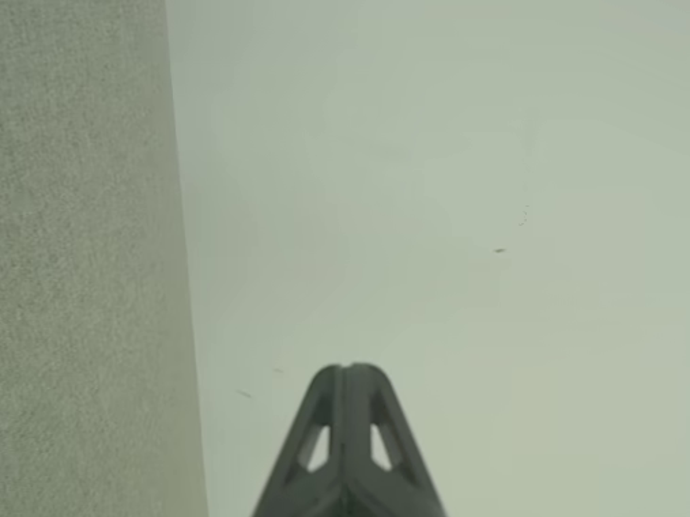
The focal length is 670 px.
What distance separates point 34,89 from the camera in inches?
7.08

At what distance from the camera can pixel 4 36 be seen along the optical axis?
166mm

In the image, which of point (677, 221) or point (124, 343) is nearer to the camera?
point (124, 343)

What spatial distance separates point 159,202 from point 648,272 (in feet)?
1.501

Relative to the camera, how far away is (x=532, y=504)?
0.686 meters

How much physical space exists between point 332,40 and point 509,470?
0.453 meters

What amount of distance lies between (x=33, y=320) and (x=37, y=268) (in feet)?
0.049

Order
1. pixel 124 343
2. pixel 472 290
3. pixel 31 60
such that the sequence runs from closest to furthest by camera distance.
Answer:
pixel 31 60
pixel 124 343
pixel 472 290

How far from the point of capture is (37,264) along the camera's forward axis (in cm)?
18.5

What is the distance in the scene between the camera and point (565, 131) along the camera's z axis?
1.793 feet

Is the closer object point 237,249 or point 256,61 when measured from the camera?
point 256,61

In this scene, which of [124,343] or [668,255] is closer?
[124,343]

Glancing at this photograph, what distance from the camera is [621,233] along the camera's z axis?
57.1cm

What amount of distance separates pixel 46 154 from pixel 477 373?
51.7cm

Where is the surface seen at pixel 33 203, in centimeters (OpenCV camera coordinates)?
(-8.6, -1.5, 18.2)

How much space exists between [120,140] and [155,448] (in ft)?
0.481

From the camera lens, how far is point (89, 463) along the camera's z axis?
226 mm

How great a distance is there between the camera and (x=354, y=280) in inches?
24.29

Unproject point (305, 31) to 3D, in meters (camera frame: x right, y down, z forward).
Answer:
(-0.032, -0.177, 0.535)

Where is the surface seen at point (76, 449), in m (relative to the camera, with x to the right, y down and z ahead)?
(-0.090, 0.064, 0.215)

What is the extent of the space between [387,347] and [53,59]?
48.9 cm

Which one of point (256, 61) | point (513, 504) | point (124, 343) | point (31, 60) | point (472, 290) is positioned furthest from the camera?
point (513, 504)

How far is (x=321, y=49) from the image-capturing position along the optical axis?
539 millimetres
